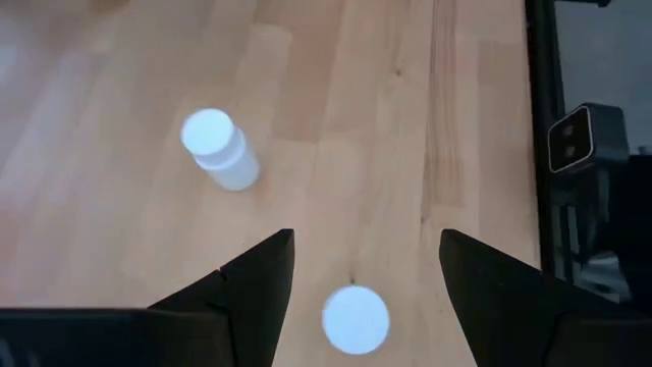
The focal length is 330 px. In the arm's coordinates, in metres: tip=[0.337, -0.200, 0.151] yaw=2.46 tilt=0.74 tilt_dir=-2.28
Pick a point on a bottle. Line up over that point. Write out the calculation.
Bottle: pixel (356, 320)
Going straight down, the gripper lands at: (339, 289)
Error right in the picture ≈ 0.005 m
Error up in the picture ≈ -0.023 m
Picture right, in the arm's axes = (cos(yaw), sin(yaw)) = (cos(2.46), sin(2.46)) = (-0.777, 0.630)
Picture up, in the arm's axes = (-sin(yaw), cos(yaw)) = (-0.630, -0.777)
Move = error right · picture right + error up · picture up = 0.005 · (-0.777, 0.630) + (-0.023) · (-0.630, -0.777) = (0.011, 0.021) m
Target = tip + move = (0.337, -0.200) + (0.011, 0.021) = (0.348, -0.179) m
Length of the move = √(0.011² + 0.021²) = 0.024 m
Lined up before moving (within 0.02 m)? 0.024 ≥ 0.02, so no
